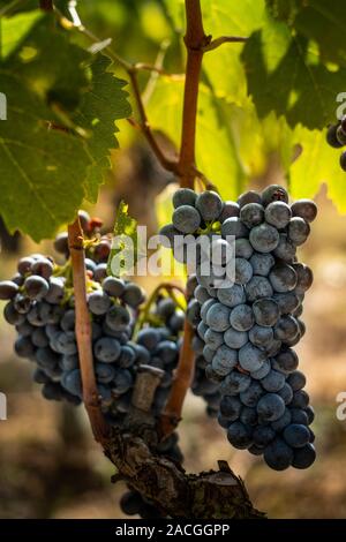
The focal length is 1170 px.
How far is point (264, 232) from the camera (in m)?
0.591
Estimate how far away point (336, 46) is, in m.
0.614
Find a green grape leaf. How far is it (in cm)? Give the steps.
Pixel: (102, 120)
Endpoints: (93, 202), (107, 58)
Span in the image = sqrt((107 - 93)^2 + (202 - 58)^2) = 145 px
Physical span ≈ 7.9 cm
Distance = focal length * physical span / span in the image = 1170 * 7.9 / 145 = 63.7 cm
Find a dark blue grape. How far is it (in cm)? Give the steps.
Pixel: (278, 454)
Endpoints: (273, 441), (283, 469)
Span in the image = sqrt((283 - 273)^2 + (469 - 441)^2) = 30 px
Physical span ≈ 1.6 cm
Distance = focal length * physical span / span in the image = 1170 * 1.6 / 30 = 62.4 cm
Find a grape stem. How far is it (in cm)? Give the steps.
Pixel: (84, 332)
Endpoints: (77, 217), (98, 441)
Span in the image = sqrt((98 - 77)^2 + (441 - 217)^2) = 225 px
Physical span ≈ 12.6 cm
Distance = focal length * physical span / span in the image = 1170 * 12.6 / 225 = 65.5 cm
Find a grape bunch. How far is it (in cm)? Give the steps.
Pixel: (252, 317)
Endpoints: (238, 200), (272, 467)
Span in the image = sqrt((272 - 238)^2 + (467 - 200)^2) = 269 px
Physical span ≈ 13.9 cm
Distance = focal length * physical span / span in the image = 1170 * 13.9 / 269 = 60.5 cm
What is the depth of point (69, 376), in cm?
68.9
